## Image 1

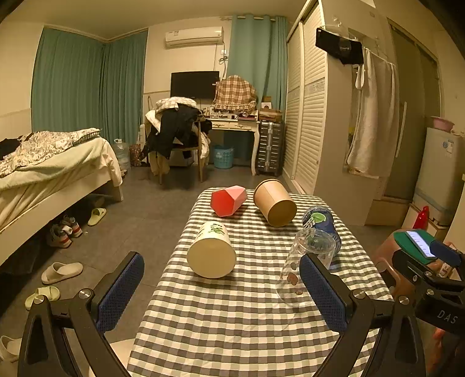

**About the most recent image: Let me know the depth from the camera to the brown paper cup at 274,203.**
39.3 cm

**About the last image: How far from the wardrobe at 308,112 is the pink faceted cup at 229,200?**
161.8 cm

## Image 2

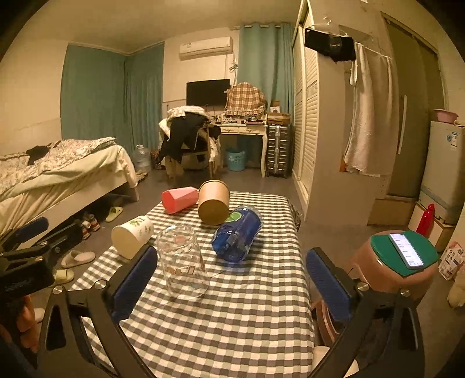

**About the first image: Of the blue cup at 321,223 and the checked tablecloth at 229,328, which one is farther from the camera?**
the blue cup

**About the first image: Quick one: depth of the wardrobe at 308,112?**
163.6 cm

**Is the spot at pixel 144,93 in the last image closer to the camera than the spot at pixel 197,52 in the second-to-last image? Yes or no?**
no

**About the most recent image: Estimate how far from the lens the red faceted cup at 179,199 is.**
46.0 cm

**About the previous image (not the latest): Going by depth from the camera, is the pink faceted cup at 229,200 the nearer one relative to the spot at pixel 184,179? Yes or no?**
yes

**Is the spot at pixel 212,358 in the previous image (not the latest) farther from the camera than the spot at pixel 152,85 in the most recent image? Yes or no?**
no

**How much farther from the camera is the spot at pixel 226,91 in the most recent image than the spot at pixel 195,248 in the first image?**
222.8 cm

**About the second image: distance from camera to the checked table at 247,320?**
19.7 cm

